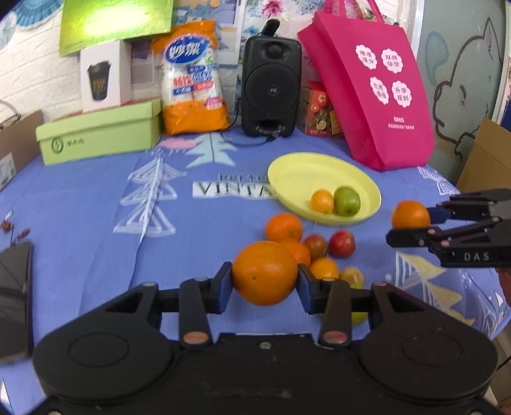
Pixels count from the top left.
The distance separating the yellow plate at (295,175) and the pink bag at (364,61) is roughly 0.360 m.
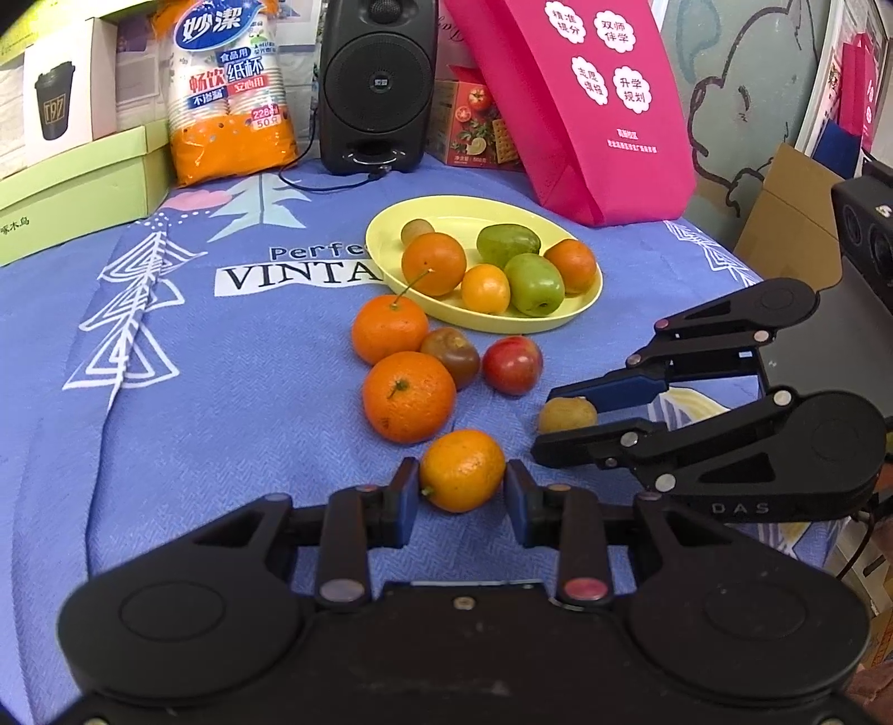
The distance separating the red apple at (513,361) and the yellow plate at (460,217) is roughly 0.214 m.
